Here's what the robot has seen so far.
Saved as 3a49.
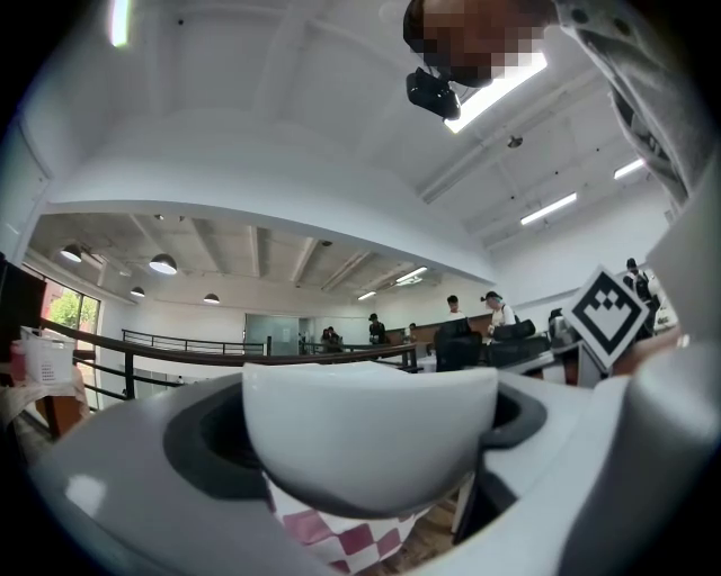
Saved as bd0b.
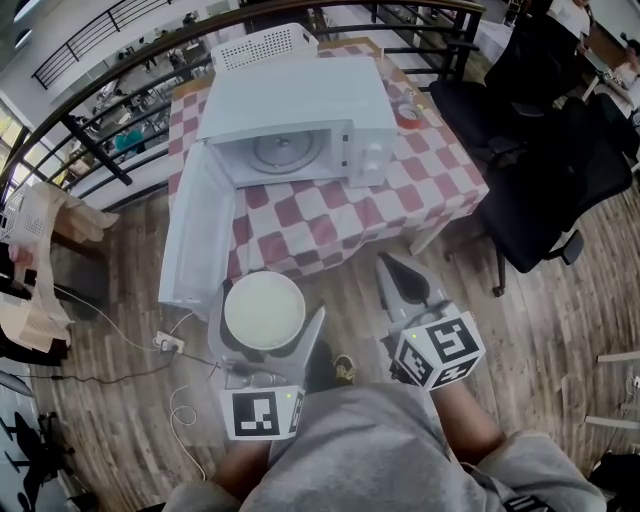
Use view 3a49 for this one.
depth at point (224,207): 3.7 ft
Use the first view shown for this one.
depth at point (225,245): 12.9 ft
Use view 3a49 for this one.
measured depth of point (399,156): 7.2 ft
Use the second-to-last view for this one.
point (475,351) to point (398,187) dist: 8.4 ft
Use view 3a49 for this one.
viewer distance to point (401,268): 17.7 ft
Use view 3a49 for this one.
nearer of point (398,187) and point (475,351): point (475,351)
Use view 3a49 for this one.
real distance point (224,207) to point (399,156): 8.0 ft
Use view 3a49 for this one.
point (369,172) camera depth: 7.3 ft
